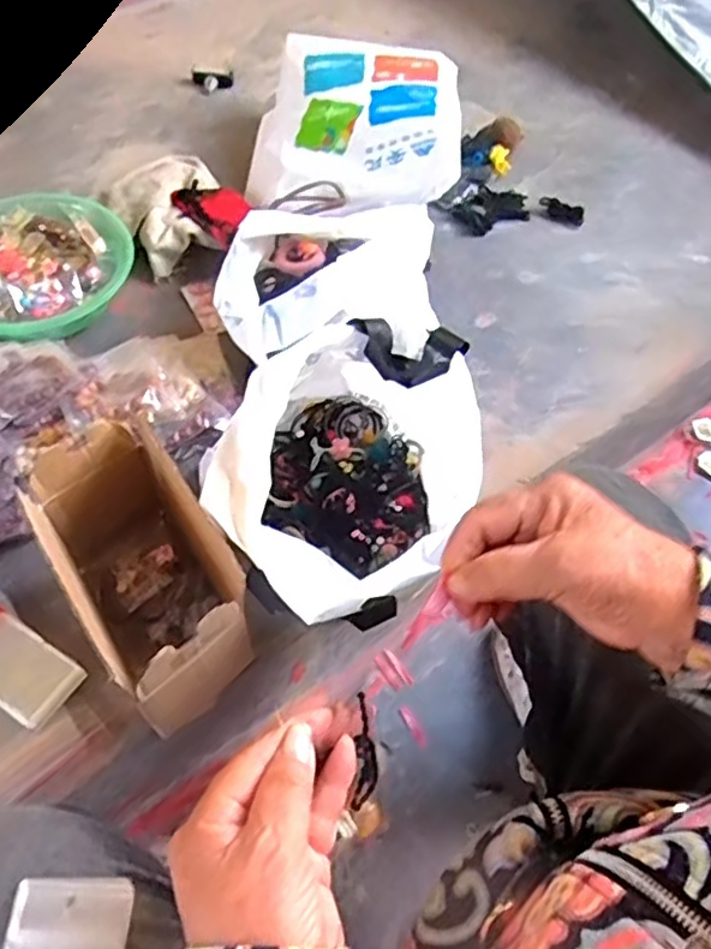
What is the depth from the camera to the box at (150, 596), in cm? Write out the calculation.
Opposite edges: (57, 444), (207, 711)
Real size parallel to the image plane ≈ 26.8 cm
Apparent size = √((207 - 57)² + (711 - 444)²) = 306 px
Focal length ≈ 710 px
Distance from the camera = focal length × real size / apparent size = 710 × 26.8 / 306 = 62.2 cm
